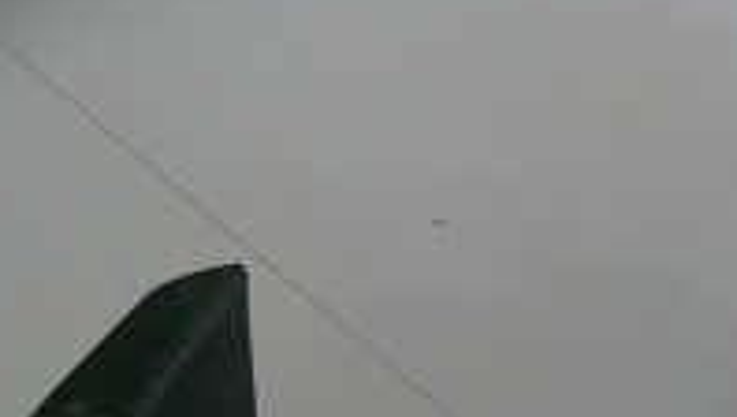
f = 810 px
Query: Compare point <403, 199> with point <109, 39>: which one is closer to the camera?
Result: point <403, 199>
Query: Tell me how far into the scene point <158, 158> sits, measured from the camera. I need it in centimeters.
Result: 26
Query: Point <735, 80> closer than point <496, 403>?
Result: No.
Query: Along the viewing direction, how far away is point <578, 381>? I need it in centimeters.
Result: 19
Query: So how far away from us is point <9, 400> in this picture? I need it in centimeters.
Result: 20
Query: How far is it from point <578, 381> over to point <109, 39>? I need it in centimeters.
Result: 20
